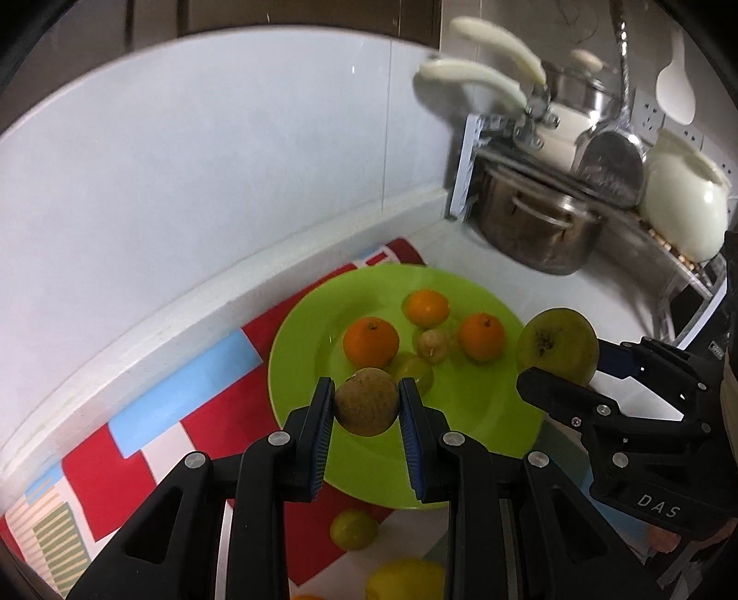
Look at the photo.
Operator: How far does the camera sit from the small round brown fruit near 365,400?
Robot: around 10.3 centimeters
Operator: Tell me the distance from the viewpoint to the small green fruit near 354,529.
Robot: around 12.3 centimeters
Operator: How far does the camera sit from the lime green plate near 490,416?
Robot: around 18.8 centimeters
